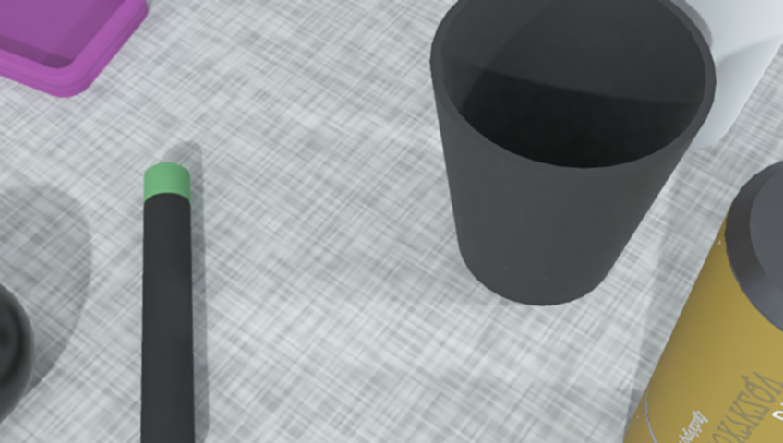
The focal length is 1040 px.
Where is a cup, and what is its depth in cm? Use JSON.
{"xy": [562, 115], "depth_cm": 36.9}
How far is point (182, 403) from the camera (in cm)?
32.8
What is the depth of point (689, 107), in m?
0.311
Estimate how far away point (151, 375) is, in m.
0.332
